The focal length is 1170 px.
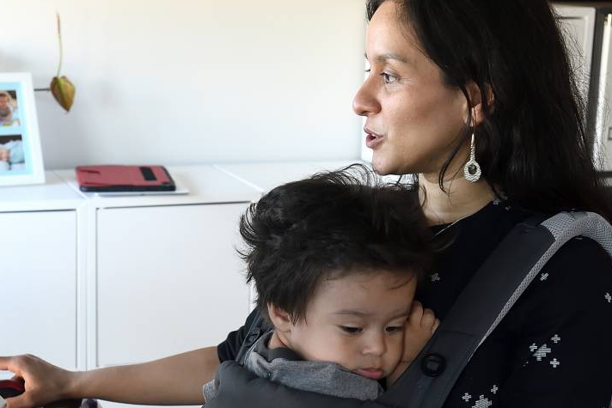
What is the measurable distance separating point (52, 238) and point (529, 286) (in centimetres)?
132

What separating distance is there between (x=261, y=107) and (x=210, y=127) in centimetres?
14

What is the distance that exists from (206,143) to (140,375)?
1322 millimetres

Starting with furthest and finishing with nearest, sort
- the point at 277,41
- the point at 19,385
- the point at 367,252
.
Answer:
the point at 277,41, the point at 19,385, the point at 367,252

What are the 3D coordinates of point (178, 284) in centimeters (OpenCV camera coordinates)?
(-27, 17, 249)

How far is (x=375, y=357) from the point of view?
129cm

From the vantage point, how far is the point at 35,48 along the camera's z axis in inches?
104

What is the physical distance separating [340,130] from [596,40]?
634 millimetres

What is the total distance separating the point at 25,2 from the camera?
2.62m

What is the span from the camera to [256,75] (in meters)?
2.86

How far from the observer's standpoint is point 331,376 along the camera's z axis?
126 cm

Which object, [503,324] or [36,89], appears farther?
[36,89]

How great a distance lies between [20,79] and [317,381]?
1491 mm

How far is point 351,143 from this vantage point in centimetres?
298

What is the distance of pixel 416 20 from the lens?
1390mm

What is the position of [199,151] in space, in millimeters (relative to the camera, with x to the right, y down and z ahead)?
(-257, -127, 2841)

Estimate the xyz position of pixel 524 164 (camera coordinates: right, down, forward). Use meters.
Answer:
(0.26, -0.05, 1.41)

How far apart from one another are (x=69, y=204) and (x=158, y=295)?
0.90 feet

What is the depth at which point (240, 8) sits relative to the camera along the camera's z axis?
281 centimetres

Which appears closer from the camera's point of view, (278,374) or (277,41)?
(278,374)

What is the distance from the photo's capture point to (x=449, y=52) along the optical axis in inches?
54.3

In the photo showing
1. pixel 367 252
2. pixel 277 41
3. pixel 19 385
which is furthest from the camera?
pixel 277 41
